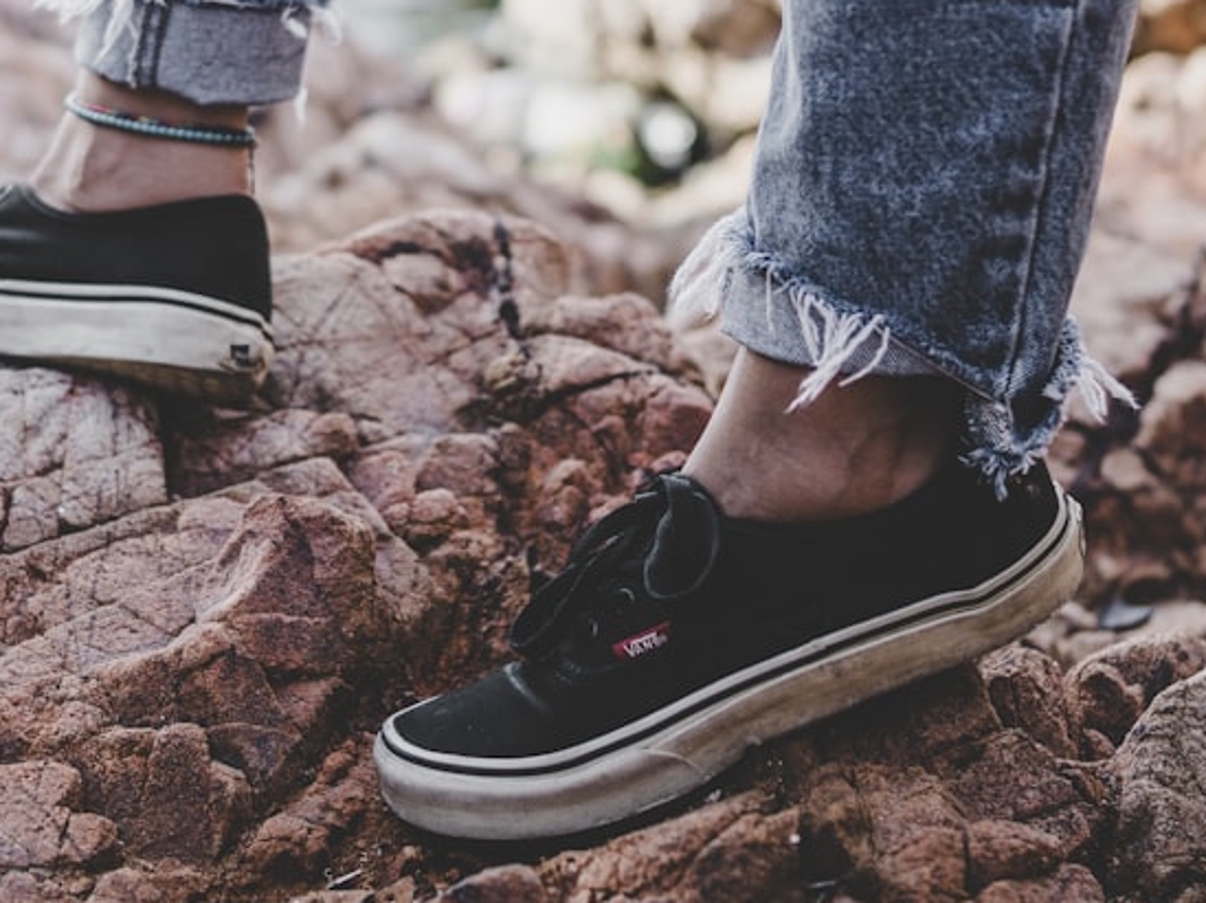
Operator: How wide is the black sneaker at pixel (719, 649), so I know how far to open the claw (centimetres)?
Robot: 10.0
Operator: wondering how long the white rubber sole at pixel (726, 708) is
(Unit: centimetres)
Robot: 25.5
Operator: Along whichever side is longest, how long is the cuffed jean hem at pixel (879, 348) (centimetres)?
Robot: 15.3
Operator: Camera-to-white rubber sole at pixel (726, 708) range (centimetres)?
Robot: 66.8
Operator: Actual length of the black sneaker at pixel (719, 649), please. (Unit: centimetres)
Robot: 26.4
